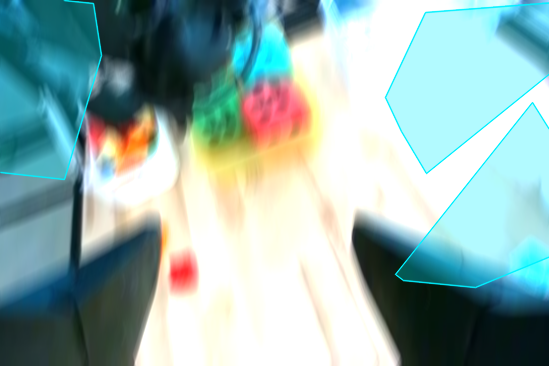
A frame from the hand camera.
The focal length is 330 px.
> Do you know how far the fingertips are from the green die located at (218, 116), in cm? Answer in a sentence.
From the fingertips, the distance to the green die located at (218, 116) comes to 41.0 centimeters.
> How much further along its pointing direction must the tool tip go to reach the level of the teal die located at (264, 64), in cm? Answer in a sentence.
The forward offset of the teal die located at (264, 64) from the gripper's fingertips along the gripper's pointing direction is 43.4 centimeters.
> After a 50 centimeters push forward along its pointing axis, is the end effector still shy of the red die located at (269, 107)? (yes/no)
no
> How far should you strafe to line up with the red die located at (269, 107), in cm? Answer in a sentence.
Measured left/right from the fingertips, the red die located at (269, 107) sits 3.8 centimeters right.
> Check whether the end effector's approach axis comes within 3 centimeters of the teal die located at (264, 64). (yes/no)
no
